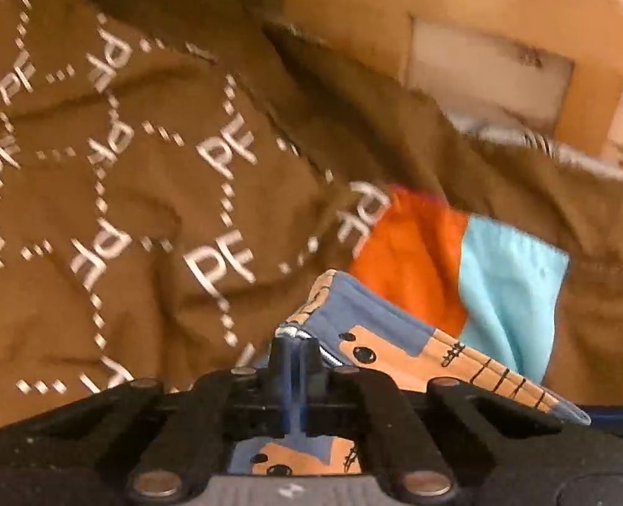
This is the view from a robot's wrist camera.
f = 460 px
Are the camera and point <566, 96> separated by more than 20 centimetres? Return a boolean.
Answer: true
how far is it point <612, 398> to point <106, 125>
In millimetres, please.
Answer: 306 millimetres
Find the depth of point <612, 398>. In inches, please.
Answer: 7 inches
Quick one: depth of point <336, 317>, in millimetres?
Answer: 179 millimetres
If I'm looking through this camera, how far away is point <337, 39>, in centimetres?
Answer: 38 centimetres
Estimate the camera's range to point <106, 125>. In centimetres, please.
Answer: 23 centimetres
